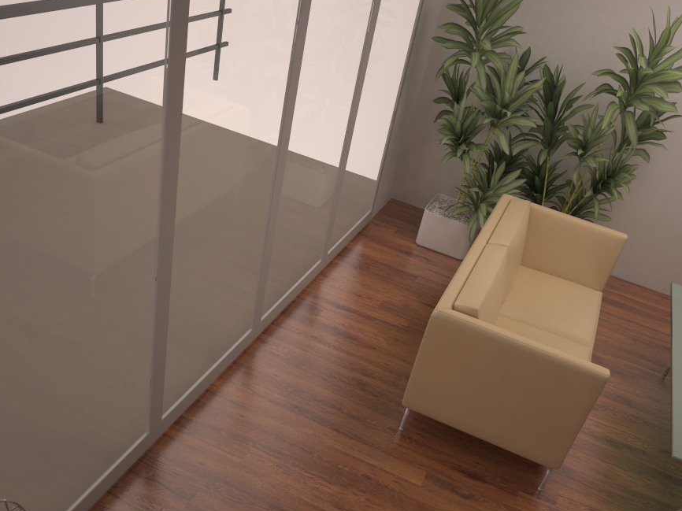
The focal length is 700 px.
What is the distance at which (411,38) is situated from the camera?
510 cm

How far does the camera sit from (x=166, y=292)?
2899 mm

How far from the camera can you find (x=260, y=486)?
10.5ft

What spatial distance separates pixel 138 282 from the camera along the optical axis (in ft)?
8.76

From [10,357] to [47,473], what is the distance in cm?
65

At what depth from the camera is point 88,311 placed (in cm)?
242

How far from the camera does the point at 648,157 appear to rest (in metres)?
5.25

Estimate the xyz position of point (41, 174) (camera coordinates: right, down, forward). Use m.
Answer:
(-0.85, -0.23, 1.97)

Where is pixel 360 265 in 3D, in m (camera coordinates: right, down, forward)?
(0.14, 0.08, 5.22)

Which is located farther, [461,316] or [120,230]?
[461,316]

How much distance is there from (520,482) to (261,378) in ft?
4.95

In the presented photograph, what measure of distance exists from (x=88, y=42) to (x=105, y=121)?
0.26 metres

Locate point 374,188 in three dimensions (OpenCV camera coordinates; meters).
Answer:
(0.27, -0.53, 5.64)

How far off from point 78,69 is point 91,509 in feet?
6.27

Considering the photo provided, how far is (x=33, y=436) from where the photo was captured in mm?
2352

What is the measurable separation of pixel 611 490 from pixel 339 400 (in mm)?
1533

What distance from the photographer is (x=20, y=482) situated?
7.76ft

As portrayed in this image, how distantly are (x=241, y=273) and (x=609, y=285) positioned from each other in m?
3.44

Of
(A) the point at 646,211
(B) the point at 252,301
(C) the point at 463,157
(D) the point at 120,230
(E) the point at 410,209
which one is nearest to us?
(D) the point at 120,230

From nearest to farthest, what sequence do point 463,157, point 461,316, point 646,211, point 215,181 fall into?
point 215,181 → point 461,316 → point 463,157 → point 646,211

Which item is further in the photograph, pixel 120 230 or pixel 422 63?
pixel 422 63

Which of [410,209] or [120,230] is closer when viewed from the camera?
[120,230]

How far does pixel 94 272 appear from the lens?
2375 mm
